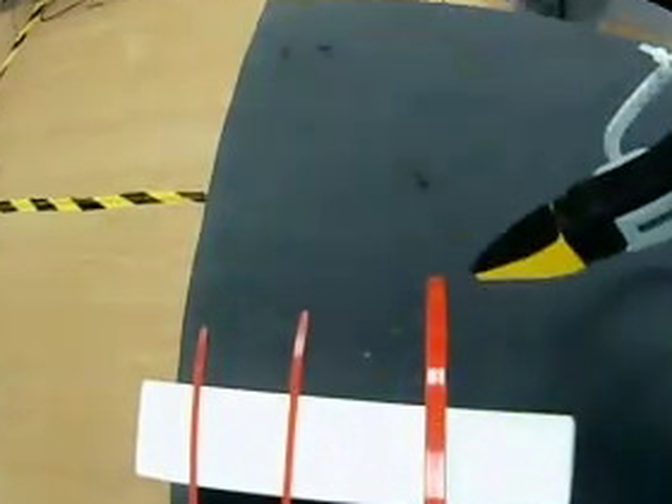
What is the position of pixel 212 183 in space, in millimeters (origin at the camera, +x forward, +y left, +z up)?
(482, 120, 69)

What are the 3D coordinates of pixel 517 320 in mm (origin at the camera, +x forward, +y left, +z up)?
(411, -154, -56)

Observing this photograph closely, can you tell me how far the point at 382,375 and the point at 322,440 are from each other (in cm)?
12.6

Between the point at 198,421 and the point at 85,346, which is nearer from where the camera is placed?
the point at 198,421

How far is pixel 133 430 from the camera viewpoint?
1158mm

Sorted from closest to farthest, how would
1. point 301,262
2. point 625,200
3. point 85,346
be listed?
point 625,200 < point 301,262 < point 85,346

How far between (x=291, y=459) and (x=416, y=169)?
0.955 feet

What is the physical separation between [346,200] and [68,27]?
1947 mm

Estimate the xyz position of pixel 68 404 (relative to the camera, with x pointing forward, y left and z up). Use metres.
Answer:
(1.202, 0.742, -0.358)

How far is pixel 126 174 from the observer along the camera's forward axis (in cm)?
142.8

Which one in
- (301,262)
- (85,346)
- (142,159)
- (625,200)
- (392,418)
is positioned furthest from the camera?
(142,159)

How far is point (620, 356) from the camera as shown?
0.392 m

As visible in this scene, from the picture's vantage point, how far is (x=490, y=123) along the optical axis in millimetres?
484

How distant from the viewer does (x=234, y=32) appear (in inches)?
62.80

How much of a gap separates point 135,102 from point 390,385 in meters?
1.467

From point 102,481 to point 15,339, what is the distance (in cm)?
51.1

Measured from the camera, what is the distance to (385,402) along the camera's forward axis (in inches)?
15.53

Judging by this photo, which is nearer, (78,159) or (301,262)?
(301,262)

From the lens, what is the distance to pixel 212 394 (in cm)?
30.2

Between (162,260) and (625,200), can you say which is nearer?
(625,200)

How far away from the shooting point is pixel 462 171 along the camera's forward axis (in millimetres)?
466

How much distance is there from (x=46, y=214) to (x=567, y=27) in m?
1.471

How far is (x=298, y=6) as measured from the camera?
565 mm
